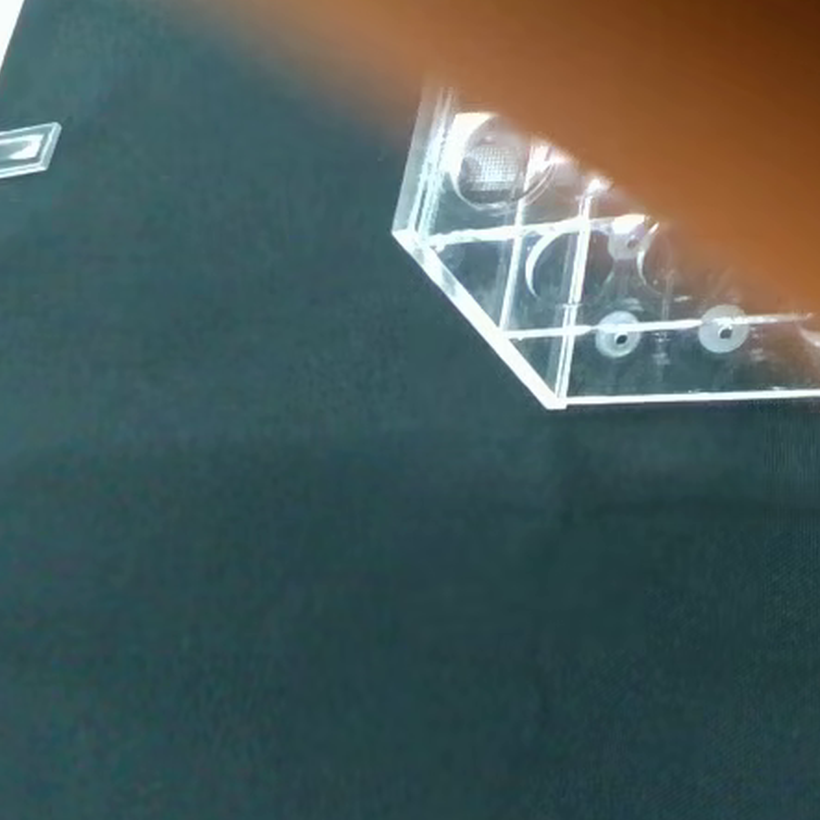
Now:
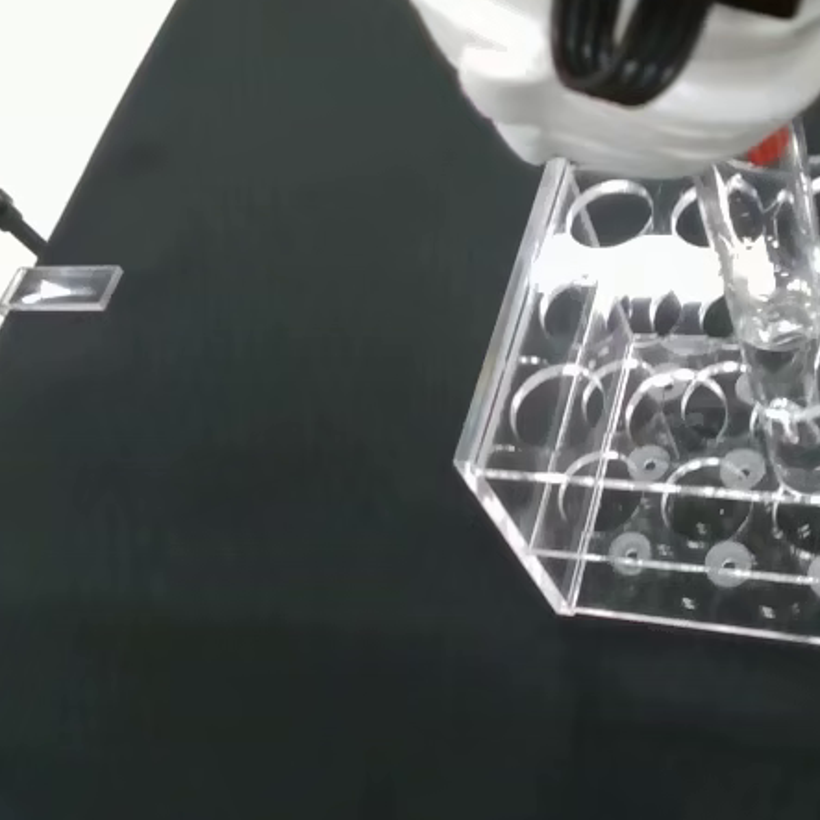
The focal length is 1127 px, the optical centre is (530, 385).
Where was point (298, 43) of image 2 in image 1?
out of view
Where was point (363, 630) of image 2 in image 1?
[346, 452]
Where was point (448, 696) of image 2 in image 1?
[440, 505]
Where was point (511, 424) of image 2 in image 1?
[456, 189]
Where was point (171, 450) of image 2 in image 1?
[130, 301]
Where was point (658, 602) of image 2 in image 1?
[650, 380]
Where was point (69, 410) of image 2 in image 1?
[23, 276]
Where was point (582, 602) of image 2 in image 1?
[571, 391]
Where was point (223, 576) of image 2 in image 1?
[197, 419]
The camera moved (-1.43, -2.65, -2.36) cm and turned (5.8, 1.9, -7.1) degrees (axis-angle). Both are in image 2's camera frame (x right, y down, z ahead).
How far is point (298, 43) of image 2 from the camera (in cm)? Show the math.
Match in image 1: out of view, so can't triangulate
Estimated depth: about 45.2 cm
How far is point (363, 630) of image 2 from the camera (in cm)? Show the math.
Match in image 1: (346, 452)
Lens distortion: small
Without the rotation = (346, 452) rotated by (-5.8, -1.9, 7.1) degrees = (291, 542)
Parallax in y = 542 - 630 = -88 px
Pixels from centre = 542 - 385 = 157 px
Depth = (focal length * move down - pixels from centre * move ahead) / parallax = (1127 * (-2.65) - 157 * (-2.36)) / (-88) = (-2986.55 - (-370.52)) / (-88) = -2616.03 / (-88) = 29.7 cm
